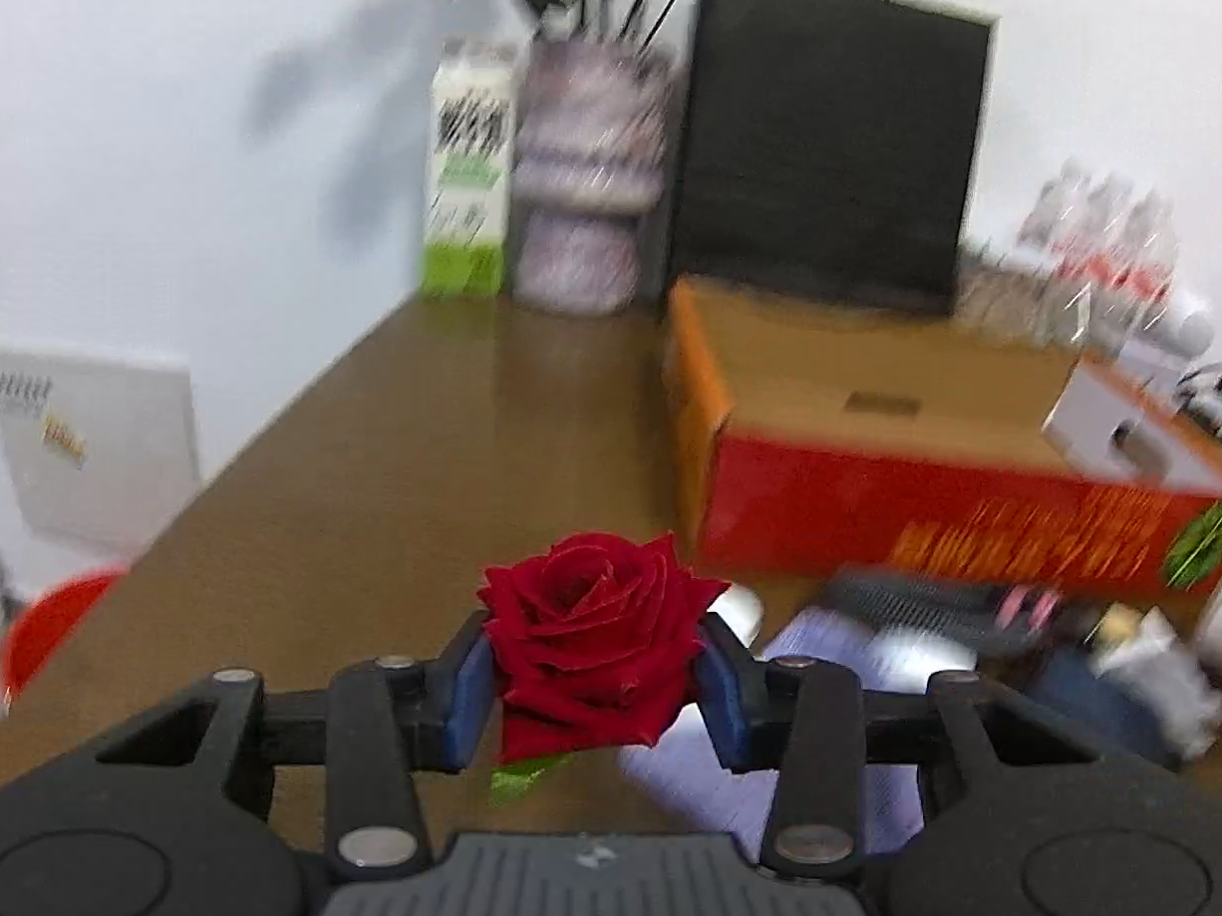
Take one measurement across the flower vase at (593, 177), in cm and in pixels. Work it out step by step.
Real span ~ 13.0 cm
Opposite edges: (514, 172), (663, 182)
Apparent span = sqrt((663 - 514)**2 + (182 - 172)**2) = 149 px
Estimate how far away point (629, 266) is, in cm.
66.7
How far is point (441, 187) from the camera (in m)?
0.631
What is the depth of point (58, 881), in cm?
4.3
